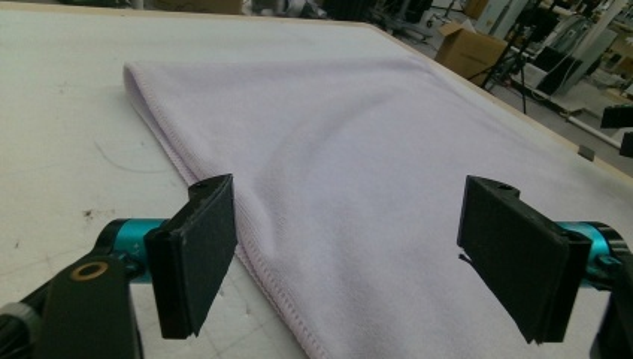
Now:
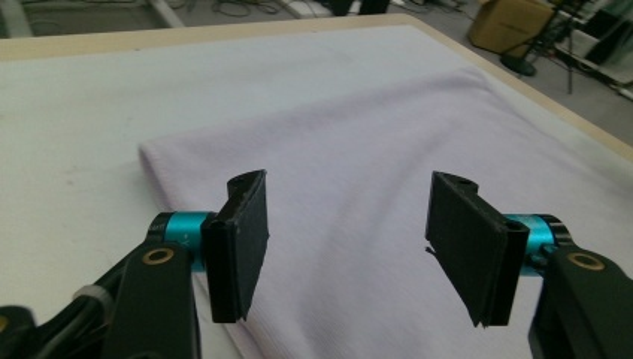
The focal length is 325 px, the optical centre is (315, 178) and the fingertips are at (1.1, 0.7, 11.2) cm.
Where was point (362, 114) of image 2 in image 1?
[317, 75]
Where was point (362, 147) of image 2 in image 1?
[315, 95]
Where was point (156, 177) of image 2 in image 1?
[137, 86]
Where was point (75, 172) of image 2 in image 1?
[66, 86]
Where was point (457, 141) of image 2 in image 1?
[399, 102]
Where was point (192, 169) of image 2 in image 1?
[169, 86]
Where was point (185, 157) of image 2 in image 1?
[164, 78]
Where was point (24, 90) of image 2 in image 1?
[21, 29]
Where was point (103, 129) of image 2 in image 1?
[92, 61]
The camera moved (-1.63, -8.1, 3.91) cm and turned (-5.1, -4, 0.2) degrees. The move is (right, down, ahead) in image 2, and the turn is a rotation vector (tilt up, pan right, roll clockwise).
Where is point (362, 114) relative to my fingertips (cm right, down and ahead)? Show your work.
In image 1: (317, 75)
Lens distortion: small
Corrected for the turn = (317, 75) rotated by (5.1, 4, -0.2) degrees = (340, 42)
Shift in y = 42 - 114 = -72 px
Pixels from centre = 42 - 178 = -136 px
Depth = (focal length * move down - pixels from centre * move ahead) / shift = (325 * (-8.1) - (-136) * 3.91) / (-72) = (-2632.5 - (-531.76)) / (-72) = -2100.74 / (-72) = 29.2 cm
Right of the camera = (x - centre x) * depth / focal length = (362 - 315) * 29.2 / 325 = 4.2 cm
Down from the camera = (y - centre y) * depth / focal length = (114 - 178) * 29.2 / 325 = -5.8 cm
From the fingertips = (right, down, depth) - fingertips = (4.2, -5.8, 29.2) - (1.1, 0.7, 11.2) = (3.1, -6.5, 18.0) cm
Would closing now pinch that exact spot? no
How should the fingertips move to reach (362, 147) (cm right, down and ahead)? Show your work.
In image 1: (315, 95)
Lens distortion: small
Corrected for the turn = (315, 95) rotated by (5.1, 4, -0.2) degrees = (338, 63)
Shift in y = 63 - 147 = -84 px
Pixels from centre = 63 - 178 = -115 px
Depth = (focal length * move down - pixels from centre * move ahead) / shift = (325 * (-8.1) - (-115) * 3.91) / (-84) = (-2632.5 - (-449.65)) / (-84) = -2182.85 / (-84) = 26.0 cm
Right of the camera = (x - centre x) * depth / focal length = (362 - 315) * 26.0 / 325 = 3.8 cm
Down from the camera = (y - centre y) * depth / focal length = (147 - 178) * 26.0 / 325 = -2.5 cm
From the fingertips = (right, down, depth) - fingertips = (3.8, -2.5, 26.0) - (1.1, 0.7, 11.2) = (2.7, -3.2, 14.8) cm
Would closing now pinch that exact spot? no
